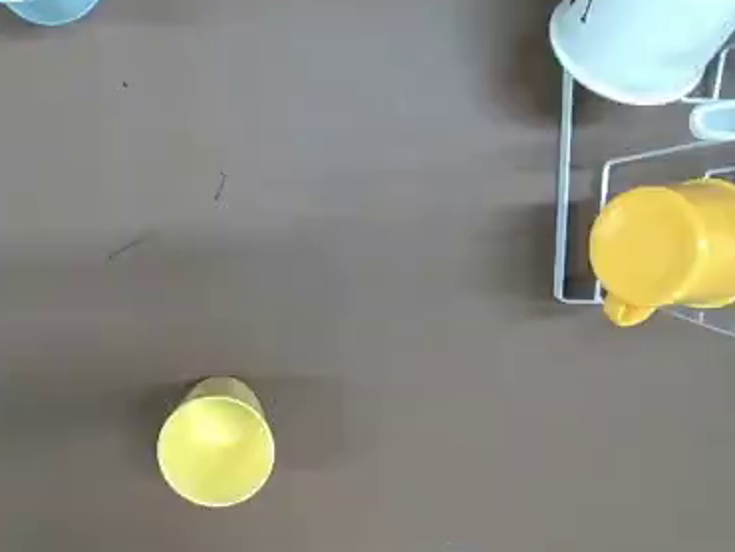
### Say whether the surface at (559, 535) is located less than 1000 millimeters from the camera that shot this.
yes

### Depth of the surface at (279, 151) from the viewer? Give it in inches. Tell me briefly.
The surface at (279, 151) is at a depth of 21.6 inches.

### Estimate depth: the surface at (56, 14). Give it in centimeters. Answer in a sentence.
Relative to the camera, the surface at (56, 14) sits at a depth of 48.7 centimeters.

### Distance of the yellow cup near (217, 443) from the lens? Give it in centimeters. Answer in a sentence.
From where the picture was taken, the yellow cup near (217, 443) is about 50.6 centimeters away.

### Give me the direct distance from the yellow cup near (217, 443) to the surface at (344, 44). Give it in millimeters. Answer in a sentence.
Measured point to point, the yellow cup near (217, 443) and the surface at (344, 44) are 290 millimeters apart.

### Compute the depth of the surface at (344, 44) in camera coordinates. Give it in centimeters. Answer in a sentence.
Along the camera's viewing axis, the surface at (344, 44) is 54.4 centimeters out.

